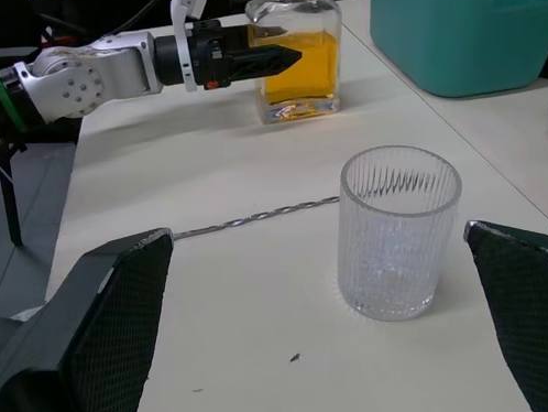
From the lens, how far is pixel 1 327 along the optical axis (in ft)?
1.43

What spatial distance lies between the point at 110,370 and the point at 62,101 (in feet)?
1.29

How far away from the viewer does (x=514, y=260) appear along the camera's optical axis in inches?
3.29

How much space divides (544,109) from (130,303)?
1.686ft

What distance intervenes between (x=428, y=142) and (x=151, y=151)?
280 millimetres

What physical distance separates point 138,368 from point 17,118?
0.39 metres

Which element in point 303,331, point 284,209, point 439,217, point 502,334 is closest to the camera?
point 502,334

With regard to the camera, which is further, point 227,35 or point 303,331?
point 227,35

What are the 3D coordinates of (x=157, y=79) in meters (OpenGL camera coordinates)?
(-0.116, 0.126, -0.433)

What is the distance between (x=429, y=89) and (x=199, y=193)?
0.958 ft

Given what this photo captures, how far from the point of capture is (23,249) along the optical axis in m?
1.43

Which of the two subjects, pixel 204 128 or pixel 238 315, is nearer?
pixel 238 315

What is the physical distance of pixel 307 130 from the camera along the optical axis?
0.46m

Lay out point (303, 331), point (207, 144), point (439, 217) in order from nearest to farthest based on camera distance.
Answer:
1. point (439, 217)
2. point (303, 331)
3. point (207, 144)

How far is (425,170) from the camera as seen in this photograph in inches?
10.49

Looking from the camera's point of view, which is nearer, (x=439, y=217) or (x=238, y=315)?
(x=439, y=217)

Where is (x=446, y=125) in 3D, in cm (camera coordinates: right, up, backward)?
(18.0, 8.5, -45.1)

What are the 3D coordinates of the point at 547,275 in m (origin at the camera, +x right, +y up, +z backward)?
(0.047, -0.012, -0.073)

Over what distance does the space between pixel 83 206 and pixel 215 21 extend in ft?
0.72

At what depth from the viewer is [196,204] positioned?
38.1 cm

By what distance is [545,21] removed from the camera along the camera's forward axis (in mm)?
437

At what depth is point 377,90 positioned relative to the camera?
519 mm

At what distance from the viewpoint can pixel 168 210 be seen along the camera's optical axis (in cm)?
37.6
